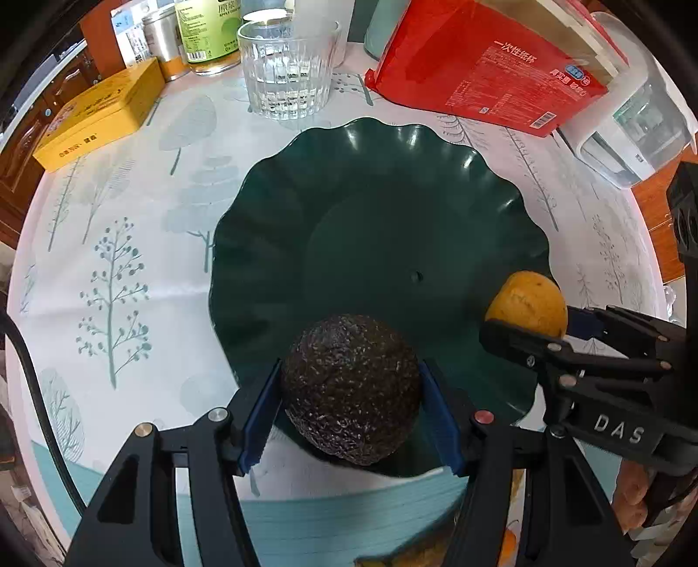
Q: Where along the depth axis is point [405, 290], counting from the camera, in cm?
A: 16.6 cm
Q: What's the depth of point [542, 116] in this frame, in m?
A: 0.210 m
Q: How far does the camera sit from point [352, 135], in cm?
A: 17.0 cm
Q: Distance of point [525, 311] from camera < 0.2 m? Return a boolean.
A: true
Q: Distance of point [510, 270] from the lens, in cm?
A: 18.0 cm
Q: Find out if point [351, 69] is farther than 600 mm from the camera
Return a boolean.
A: false
